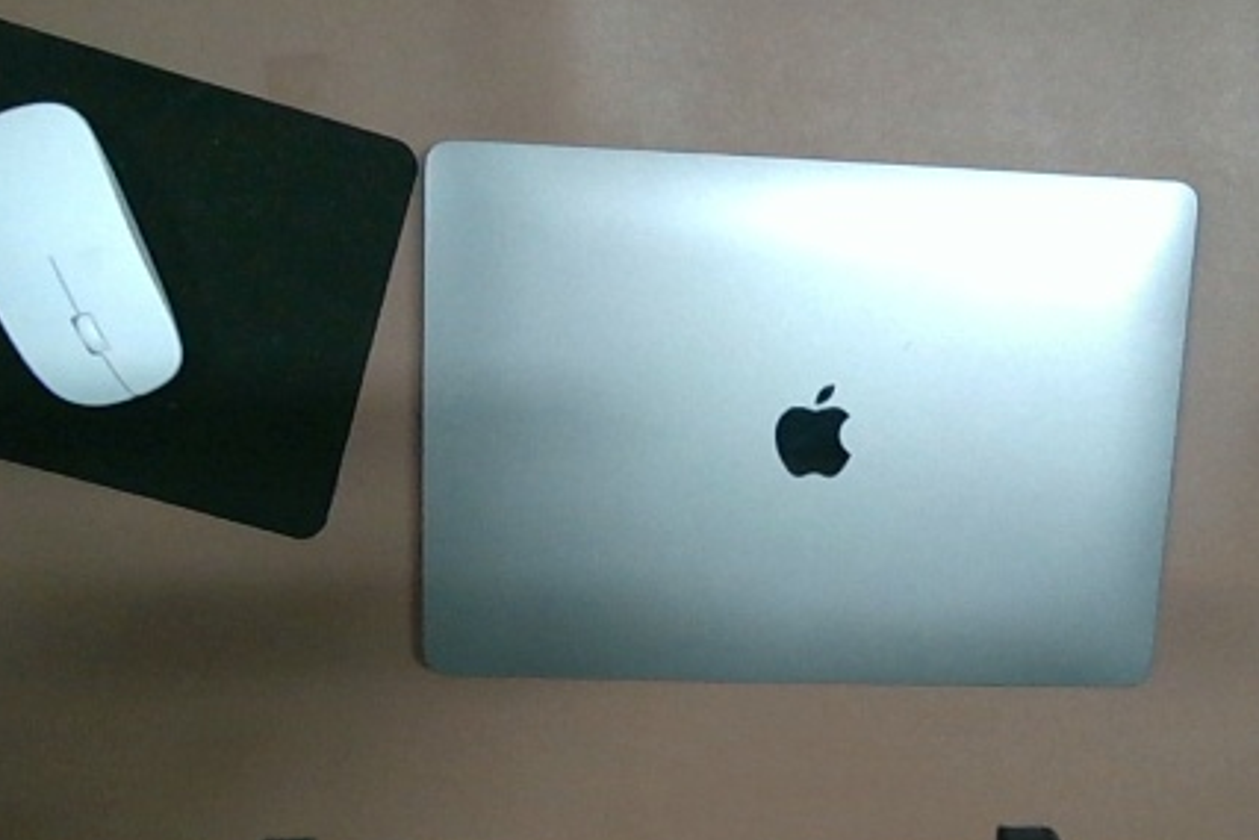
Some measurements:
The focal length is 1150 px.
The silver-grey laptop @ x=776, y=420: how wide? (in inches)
8.2 in
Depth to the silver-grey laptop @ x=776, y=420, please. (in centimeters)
45.4 cm
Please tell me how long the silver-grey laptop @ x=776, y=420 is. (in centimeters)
30.4 cm
